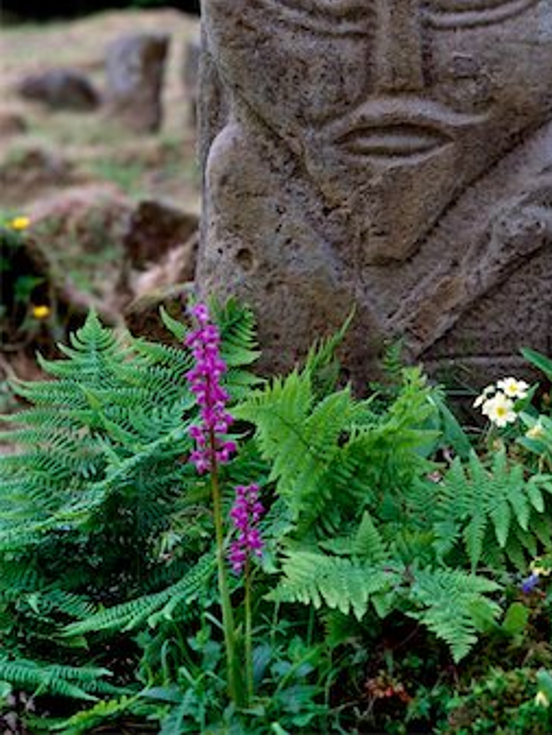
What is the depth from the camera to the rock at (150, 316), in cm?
416.8
